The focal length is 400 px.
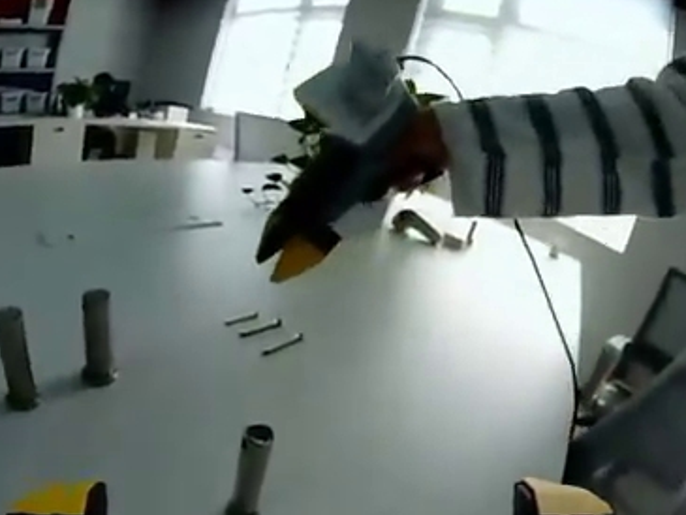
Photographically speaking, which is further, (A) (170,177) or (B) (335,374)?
(A) (170,177)

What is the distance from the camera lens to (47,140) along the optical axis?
2101 mm

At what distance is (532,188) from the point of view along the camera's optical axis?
285mm

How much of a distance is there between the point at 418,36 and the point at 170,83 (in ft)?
10.717

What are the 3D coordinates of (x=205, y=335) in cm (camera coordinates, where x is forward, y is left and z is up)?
(31.9, 11.6, -6.5)

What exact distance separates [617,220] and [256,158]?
200.0 centimetres

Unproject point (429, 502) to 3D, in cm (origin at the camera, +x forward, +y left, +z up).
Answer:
(21.2, -5.9, -15.1)

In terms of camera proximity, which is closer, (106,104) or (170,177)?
(170,177)

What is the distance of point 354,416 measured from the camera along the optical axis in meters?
0.276

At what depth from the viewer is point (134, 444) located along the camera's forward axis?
188mm

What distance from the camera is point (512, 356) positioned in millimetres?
457

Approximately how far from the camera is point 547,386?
0.408 m

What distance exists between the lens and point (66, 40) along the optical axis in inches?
137.87

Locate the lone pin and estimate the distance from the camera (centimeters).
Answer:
(250, 474), 15.5 centimeters

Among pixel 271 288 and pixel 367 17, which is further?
pixel 367 17

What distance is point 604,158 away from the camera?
0.835 ft

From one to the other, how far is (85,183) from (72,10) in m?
4.906

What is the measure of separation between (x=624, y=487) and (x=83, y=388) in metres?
0.426
